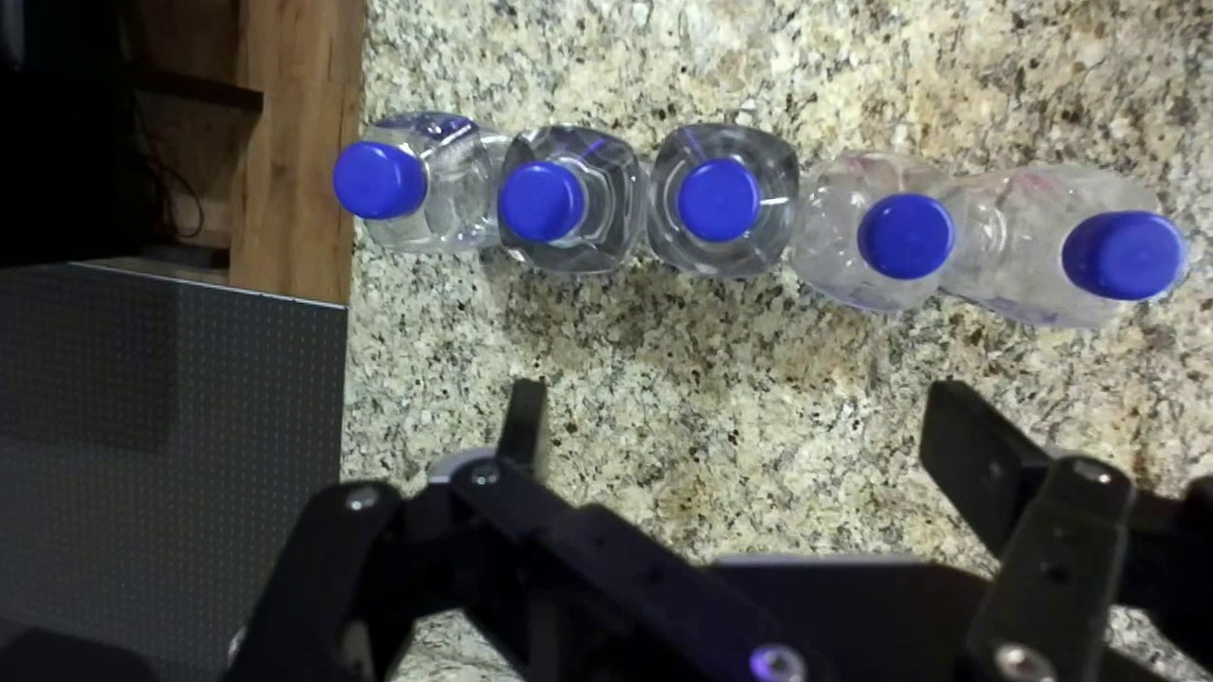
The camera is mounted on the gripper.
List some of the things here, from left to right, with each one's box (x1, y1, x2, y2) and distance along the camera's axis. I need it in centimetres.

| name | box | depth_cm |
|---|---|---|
| clear plastic bottle | [334, 112, 510, 253] | 28.7 |
| clear plastic bottle | [498, 126, 646, 274] | 25.6 |
| clear plastic bottle | [647, 124, 799, 278] | 24.7 |
| clear plastic bottle | [789, 153, 955, 312] | 24.1 |
| clear plastic bottle | [942, 166, 1186, 328] | 24.8 |

